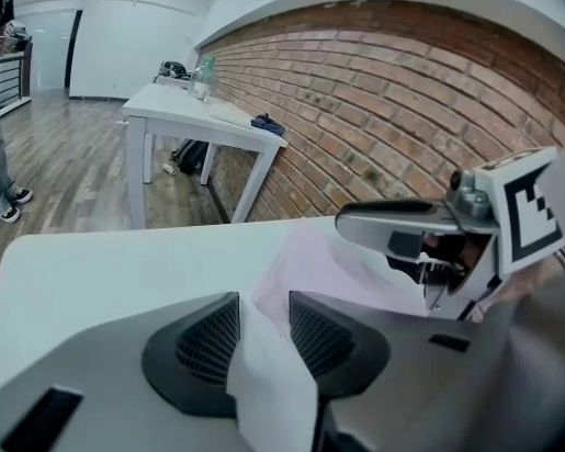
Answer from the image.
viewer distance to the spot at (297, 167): 632 millimetres
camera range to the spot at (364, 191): 458 millimetres
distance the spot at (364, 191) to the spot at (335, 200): 101 millimetres
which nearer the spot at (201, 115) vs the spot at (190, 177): The spot at (201, 115)
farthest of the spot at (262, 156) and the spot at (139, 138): The spot at (262, 156)
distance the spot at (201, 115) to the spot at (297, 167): 398 millimetres
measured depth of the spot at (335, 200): 531 millimetres
